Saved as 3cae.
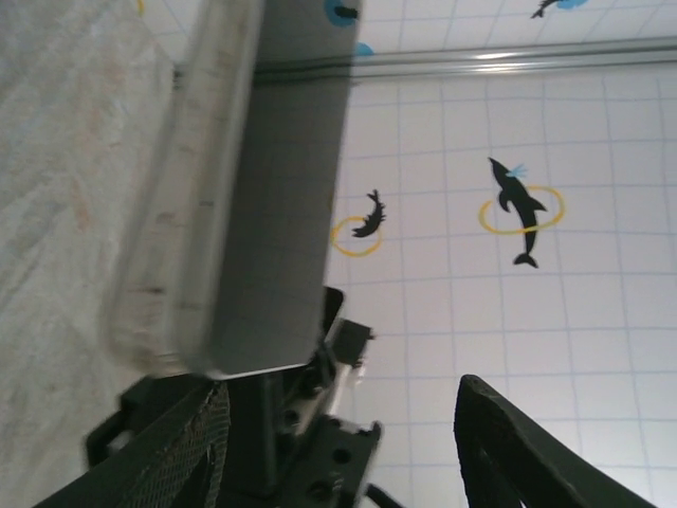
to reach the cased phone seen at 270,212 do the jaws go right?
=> No
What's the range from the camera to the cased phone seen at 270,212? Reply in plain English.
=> The estimated depth of the cased phone seen at 270,212 from the camera is 12.4 centimeters.
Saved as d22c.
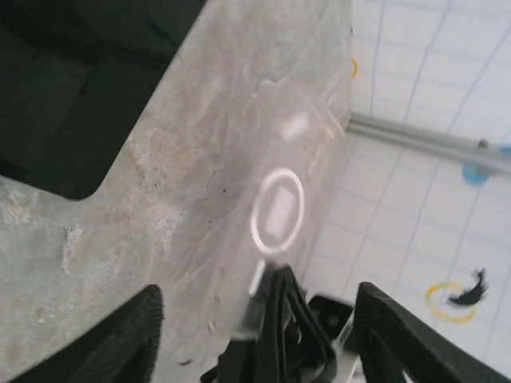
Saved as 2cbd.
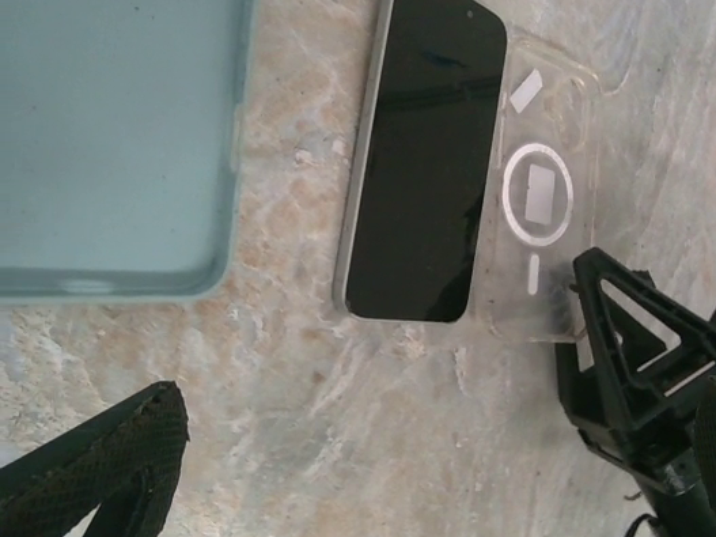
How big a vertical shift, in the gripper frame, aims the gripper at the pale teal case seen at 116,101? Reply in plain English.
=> In the tool frame, the up-or-down offset from the tool line to the pale teal case seen at 116,101 is 3.5 centimeters up.
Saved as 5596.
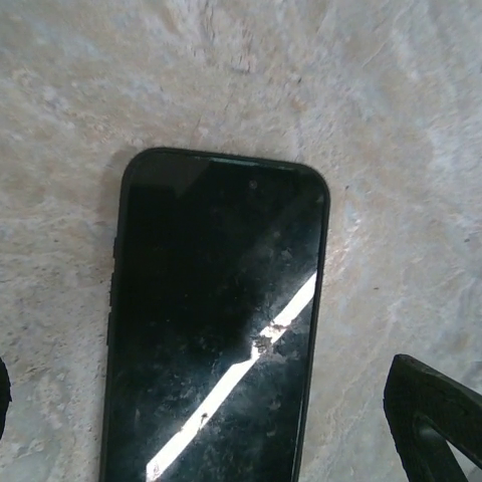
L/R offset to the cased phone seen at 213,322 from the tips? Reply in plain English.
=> In the left-right direction, the cased phone seen at 213,322 is displaced from the claw by 0.6 centimeters right.
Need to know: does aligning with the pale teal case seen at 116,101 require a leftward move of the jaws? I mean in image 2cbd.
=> Yes
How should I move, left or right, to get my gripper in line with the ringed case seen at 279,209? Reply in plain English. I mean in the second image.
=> To grasp the ringed case seen at 279,209, the jaws have to slide right.
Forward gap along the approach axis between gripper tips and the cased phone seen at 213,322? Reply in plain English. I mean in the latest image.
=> The forward distance from the fingertips along the tool axis to the cased phone seen at 213,322 is 4.2 centimeters.
